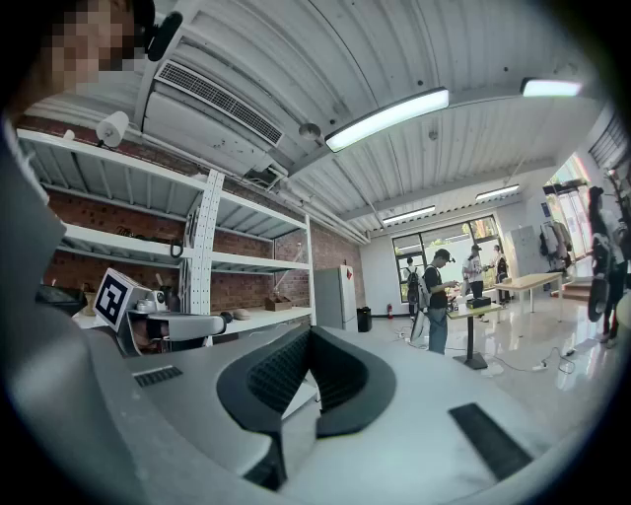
Input: For this image, is the point at [297, 184] less than 1 metre away from the camera?
[A] No
[B] Yes
Output: [A] No
Input: Checking: how far is the point at [363, 296] from my camera right now?
[A] 8.92 metres
[B] 4.44 metres
Output: [B] 4.44 metres
Input: Tell me how far into the scene the point at [345, 242] sits, measured from the camera.
[A] 6.84 metres
[B] 2.38 metres
[C] 4.04 metres
Output: [C] 4.04 metres
Input: depth of the point at [320, 216] relative to the point at [285, 117], how much more
[A] 1.42 metres
[B] 0.91 metres
Output: [A] 1.42 metres
Input: For this image, determine the depth of the point at [418, 311].
[A] 1.52 metres
[B] 3.02 metres
[C] 2.14 metres
[D] 1.08 metres
Output: [A] 1.52 metres
Input: Guess how far the point at [391, 329] is from the lens.
[A] 1.21 metres
[B] 2.94 metres
[C] 1.89 metres
[D] 4.58 metres
Output: [B] 2.94 metres
